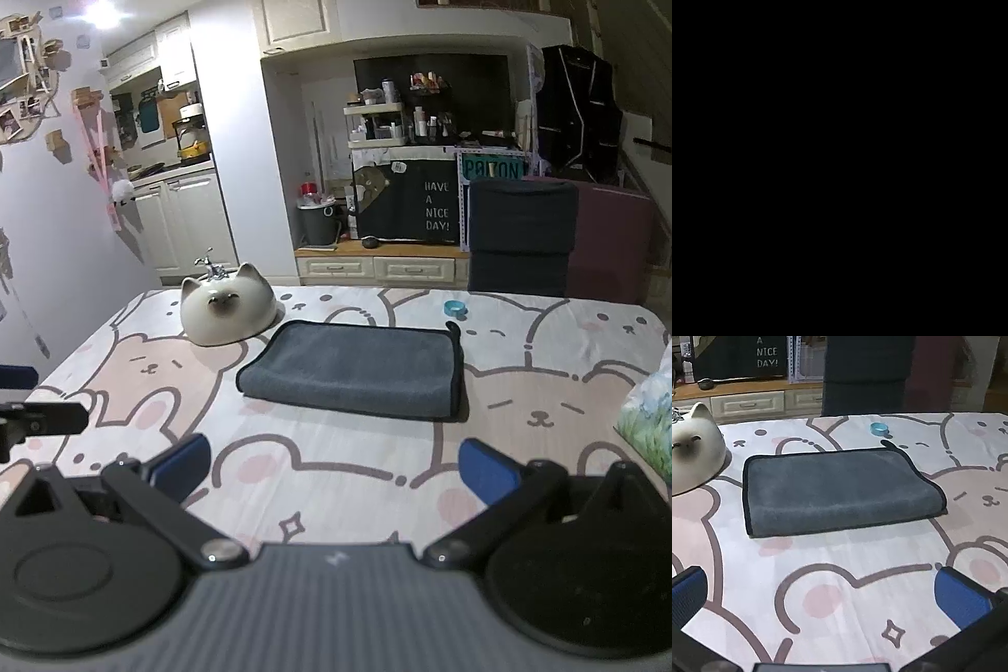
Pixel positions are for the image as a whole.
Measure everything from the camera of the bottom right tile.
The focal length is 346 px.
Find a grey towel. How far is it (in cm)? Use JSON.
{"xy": [838, 492], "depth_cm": 53.3}
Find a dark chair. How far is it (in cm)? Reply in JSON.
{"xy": [868, 365], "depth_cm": 131.3}
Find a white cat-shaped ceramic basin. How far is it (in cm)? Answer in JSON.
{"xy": [676, 457], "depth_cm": 49.6}
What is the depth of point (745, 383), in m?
2.17
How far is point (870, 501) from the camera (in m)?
0.51
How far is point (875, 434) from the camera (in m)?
0.70
